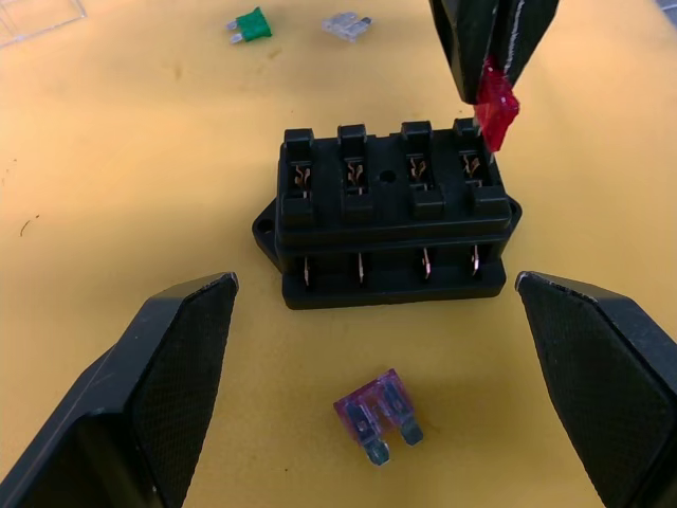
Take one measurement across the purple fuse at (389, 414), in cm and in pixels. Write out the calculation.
Actual size ≈ 1.8 cm
Edge pixels: (352, 437), (410, 402)
Apparent size = √((410 − 352)² + (437 − 402)²) = 68 px
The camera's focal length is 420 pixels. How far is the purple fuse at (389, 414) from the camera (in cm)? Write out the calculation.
Distance from the camera = focal length × actual size / apparent size = 420 × 1.8 / 68 = 11.1 cm
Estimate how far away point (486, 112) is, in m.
0.098
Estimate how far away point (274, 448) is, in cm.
11.0
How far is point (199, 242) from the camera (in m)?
0.144
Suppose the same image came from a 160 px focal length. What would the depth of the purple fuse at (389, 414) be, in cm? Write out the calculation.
Distance from the camera = focal length × actual size / apparent size = 160 × 1.8 / 68 = 4.2 cm
